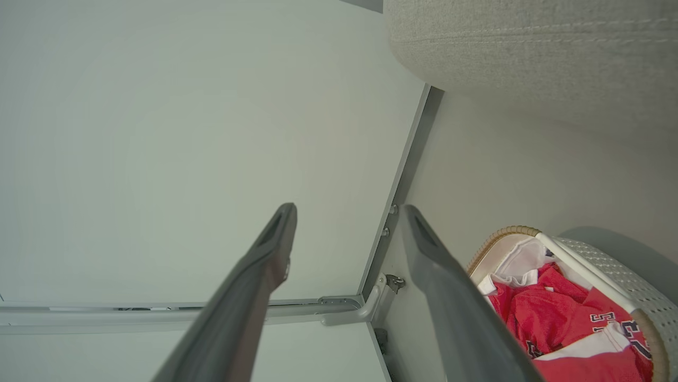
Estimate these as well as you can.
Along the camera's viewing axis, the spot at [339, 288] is 1103 millimetres out.
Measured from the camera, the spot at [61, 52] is 489 millimetres away.
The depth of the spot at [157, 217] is 741 millimetres.
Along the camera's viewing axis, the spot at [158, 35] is 538 millimetres out.
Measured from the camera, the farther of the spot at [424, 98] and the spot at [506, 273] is the spot at [424, 98].
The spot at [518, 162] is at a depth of 531 millimetres.
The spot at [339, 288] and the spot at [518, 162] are 804 millimetres apart.
